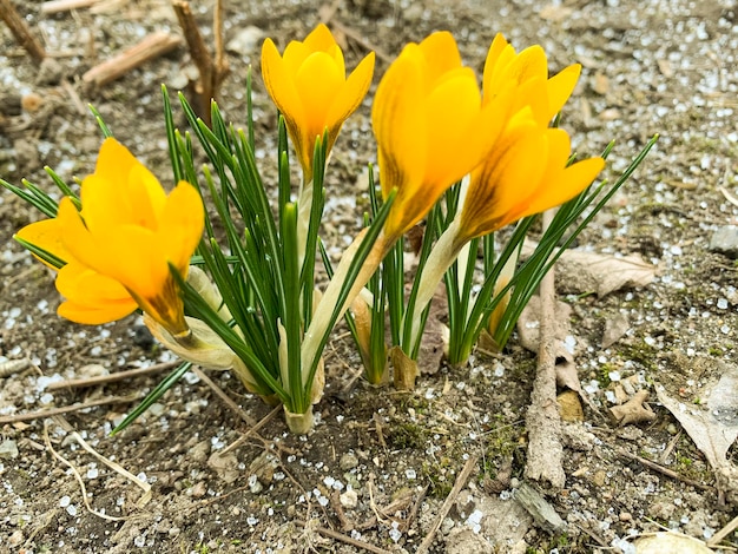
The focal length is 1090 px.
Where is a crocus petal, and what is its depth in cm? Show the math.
Location: (313, 90)
Endpoints: (310, 33), (311, 179)
Apparent span = sqrt((311 - 310)^2 + (179 - 33)^2) = 146 px
Actual span: about 4.1 cm
Distance = focal length * actual span / apparent span = 1090 * 4.1 / 146 = 30.6 cm
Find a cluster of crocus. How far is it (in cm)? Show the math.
Location: (472, 145)
Endpoints: (396, 381), (507, 44)
Apparent span = sqrt((507 - 396)^2 + (381 - 44)^2) = 355 px
Actual span: about 8.9 cm
Distance = focal length * actual span / apparent span = 1090 * 8.9 / 355 = 27.3 cm
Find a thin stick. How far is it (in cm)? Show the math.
Location: (546, 394)
Endpoints: (546, 479), (548, 210)
Apparent span = sqrt((548 - 546)^2 + (479 - 210)^2) = 269 px
Actual span: about 8.8 cm
Distance = focal length * actual span / apparent span = 1090 * 8.8 / 269 = 35.7 cm
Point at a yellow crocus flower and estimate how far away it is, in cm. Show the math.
Location: (430, 126)
Endpoints: (393, 239), (449, 34)
Apparent span = sqrt((449 - 393)^2 + (239 - 34)^2) = 213 px
Actual span: about 5.2 cm
Distance = focal length * actual span / apparent span = 1090 * 5.2 / 213 = 26.6 cm
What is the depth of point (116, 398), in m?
0.392
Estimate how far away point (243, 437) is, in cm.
36.4
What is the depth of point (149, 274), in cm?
26.6
